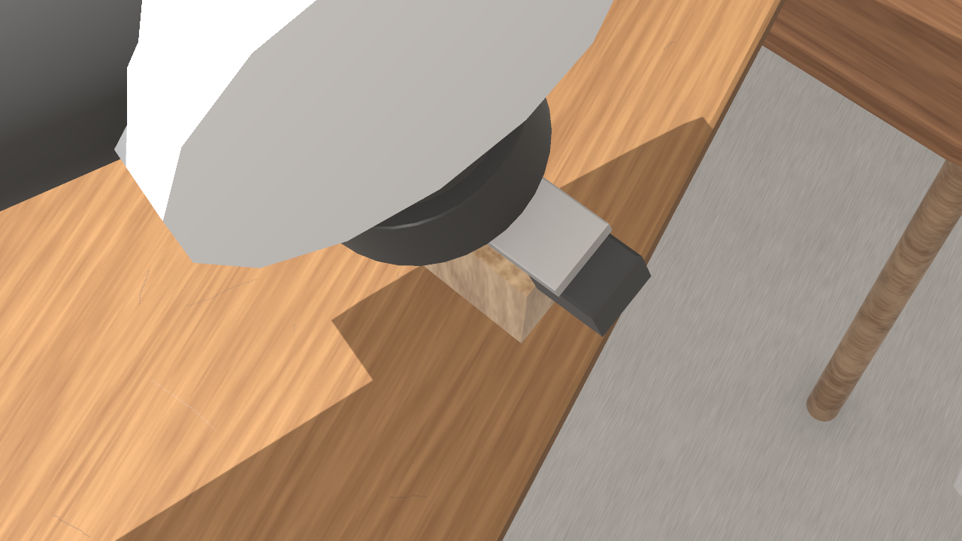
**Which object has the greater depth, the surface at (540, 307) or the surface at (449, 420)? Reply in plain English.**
The surface at (449, 420), by depth.

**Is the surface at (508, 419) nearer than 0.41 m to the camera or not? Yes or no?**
No

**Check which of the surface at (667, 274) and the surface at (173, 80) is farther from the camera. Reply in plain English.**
Probably the surface at (667, 274).

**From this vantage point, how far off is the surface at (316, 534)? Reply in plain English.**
Estimated at 0.713 m.

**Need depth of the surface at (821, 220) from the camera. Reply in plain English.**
Somewhere near 1.842 m.

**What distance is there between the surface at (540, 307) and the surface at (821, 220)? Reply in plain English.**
Just about 1.249 m.

